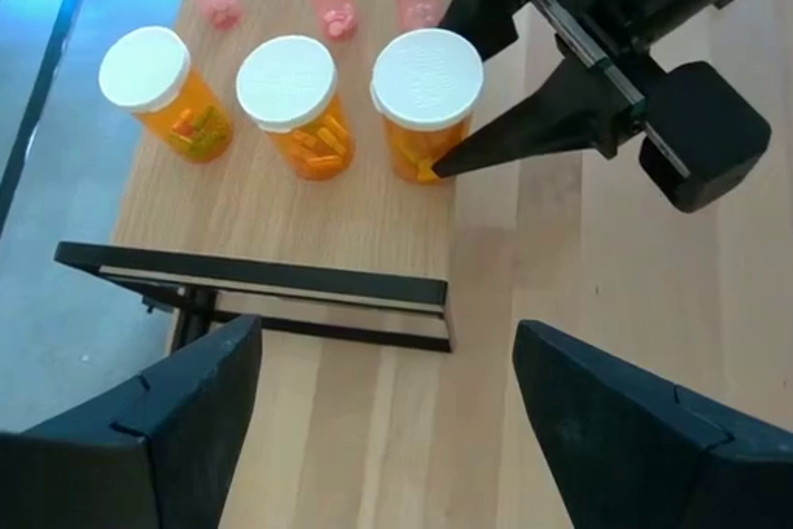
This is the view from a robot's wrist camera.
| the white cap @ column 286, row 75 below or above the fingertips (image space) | above |
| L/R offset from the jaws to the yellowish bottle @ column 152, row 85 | 4 in left |
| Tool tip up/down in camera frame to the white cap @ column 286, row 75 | up |
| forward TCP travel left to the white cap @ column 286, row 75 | 6 in |
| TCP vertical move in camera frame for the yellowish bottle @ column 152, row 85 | up |
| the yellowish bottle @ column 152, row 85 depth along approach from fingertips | 6 in |
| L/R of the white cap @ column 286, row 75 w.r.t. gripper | left |
